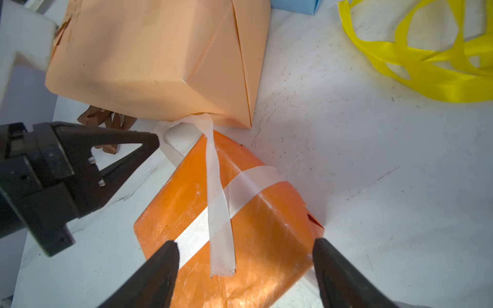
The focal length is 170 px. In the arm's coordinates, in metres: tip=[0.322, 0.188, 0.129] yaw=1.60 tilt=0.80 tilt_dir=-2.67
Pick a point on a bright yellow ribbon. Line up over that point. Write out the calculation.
Bright yellow ribbon: at (439, 80)
Spot straight below the gripper: (262, 237)
Error right in the image ≈ 0.142 m
Error up in the image ≈ 0.117 m
Image right, in the arm's axes = (cos(yaw), sin(yaw)) = (cos(1.60), sin(1.60)) = (-0.029, 1.000)
Image up, in the arm's axes = (-sin(yaw), cos(yaw)) = (-1.000, -0.029)
Move = error right * image right + error up * image up = 0.142 * (-0.029, 1.000) + 0.117 * (-1.000, -0.029) = (-0.121, 0.139) m
New position = tip + move = (0.322, 0.188) + (-0.121, 0.139) = (0.201, 0.327) m
Length of the move = sqrt((-0.121)^2 + 0.139^2) = 0.184 m
Lined up already (within 0.02 m)? 0.184 >= 0.02, so no
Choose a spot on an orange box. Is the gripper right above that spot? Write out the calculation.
Orange box: at (276, 229)
Spot straight below the gripper: (262, 237)
Error right in the image ≈ 0.011 m
Error up in the image ≈ 0.006 m
Image right, in the arm's axes = (cos(yaw), sin(yaw)) = (cos(1.60), sin(1.60)) = (-0.029, 1.000)
Image up, in the arm's axes = (-sin(yaw), cos(yaw)) = (-1.000, -0.029)
Move = error right * image right + error up * image up = 0.011 * (-0.029, 1.000) + 0.006 * (-1.000, -0.029) = (-0.006, 0.011) m
New position = tip + move = (0.322, 0.188) + (-0.006, 0.011) = (0.316, 0.199) m
Length of the move = sqrt((-0.006)^2 + 0.011^2) = 0.013 m
Lined up (within 0.02 m)? 0.013 < 0.02, so yes
